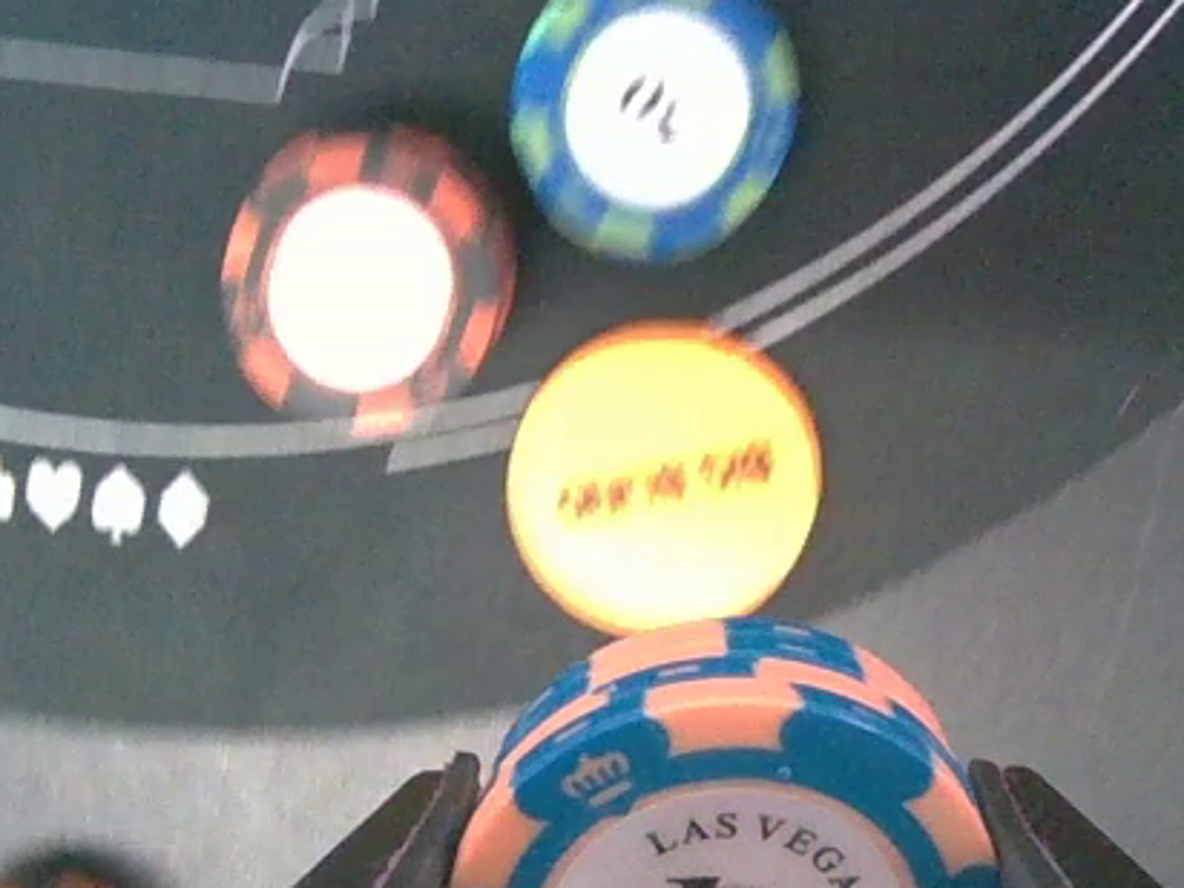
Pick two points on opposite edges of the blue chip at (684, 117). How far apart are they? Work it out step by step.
Real size ≈ 4.1 cm
Edge pixels: (522, 63), (786, 151)
Size in the image = √((786 - 522)² + (151 - 63)²) = 278 px
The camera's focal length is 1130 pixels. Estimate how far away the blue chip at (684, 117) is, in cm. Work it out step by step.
Distance = focal length · real size / size in the image = 1130 · 4.1 / 278 = 16.7 cm
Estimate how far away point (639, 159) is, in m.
0.165
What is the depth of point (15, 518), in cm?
18.4
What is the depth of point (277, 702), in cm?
18.9
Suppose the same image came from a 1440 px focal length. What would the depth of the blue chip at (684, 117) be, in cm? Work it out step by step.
Distance = focal length · real size / size in the image = 1440 · 4.1 / 278 = 21.2 cm
